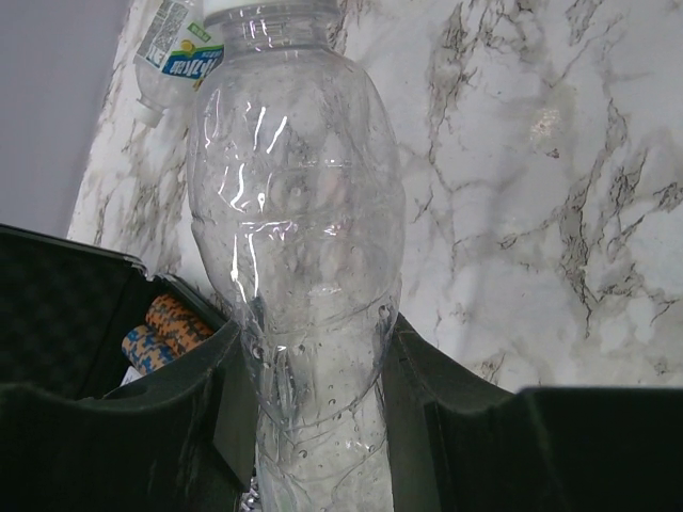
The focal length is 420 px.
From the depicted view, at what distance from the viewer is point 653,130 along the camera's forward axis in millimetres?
264

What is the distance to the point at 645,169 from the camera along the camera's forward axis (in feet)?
0.866

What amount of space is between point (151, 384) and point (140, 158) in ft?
1.726

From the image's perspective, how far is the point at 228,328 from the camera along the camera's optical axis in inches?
4.60

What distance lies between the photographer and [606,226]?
0.270 m

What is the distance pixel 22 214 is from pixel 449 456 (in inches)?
26.36

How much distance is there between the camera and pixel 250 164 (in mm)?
84

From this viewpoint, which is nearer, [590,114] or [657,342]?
[657,342]

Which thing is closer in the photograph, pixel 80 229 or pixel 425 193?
pixel 425 193

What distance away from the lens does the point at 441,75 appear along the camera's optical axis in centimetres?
34.0

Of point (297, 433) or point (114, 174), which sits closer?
point (297, 433)

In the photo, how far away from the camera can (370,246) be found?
0.092 m

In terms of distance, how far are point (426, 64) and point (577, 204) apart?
169 millimetres

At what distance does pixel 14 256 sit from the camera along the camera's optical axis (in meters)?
0.361

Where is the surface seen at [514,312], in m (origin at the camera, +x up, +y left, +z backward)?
(-0.036, -0.119, -0.291)

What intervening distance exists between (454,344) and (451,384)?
0.241 metres

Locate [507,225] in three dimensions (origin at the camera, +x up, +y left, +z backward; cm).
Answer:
(2.6, -11.8, -30.1)

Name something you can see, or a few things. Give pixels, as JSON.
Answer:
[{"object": "crumpled clear bottle", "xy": [299, 267]}]
